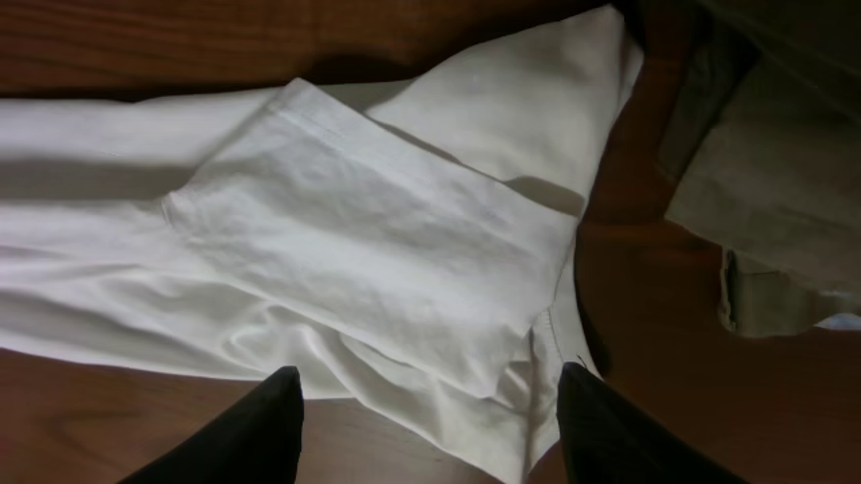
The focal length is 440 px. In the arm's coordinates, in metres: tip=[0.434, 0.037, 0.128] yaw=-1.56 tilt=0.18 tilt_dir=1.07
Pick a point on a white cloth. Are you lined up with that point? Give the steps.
White cloth: at (339, 257)
Where the gripper would land: (466, 232)
Error right in the picture ≈ -0.061 m
Error up in the picture ≈ -0.014 m
Picture right, in the arm's axes = (cos(yaw), sin(yaw)) = (cos(-1.56), sin(-1.56)) = (0.011, -1.000)
Picture up, in the arm's axes = (-sin(yaw), cos(yaw)) = (1.000, 0.011)
Move = error right × picture right + error up × picture up = -0.061 × (0.011, -1.000) + (-0.014) × (1.000, 0.011) = (-0.015, 0.061) m
Goal = tip + move = (0.434, 0.037) + (-0.015, 0.061) = (0.419, 0.098) m
Distance to move = √((-0.015)² + 0.061²) = 0.063 m
Lined up (within 0.02 m)? 0.063 ≥ 0.02, so no
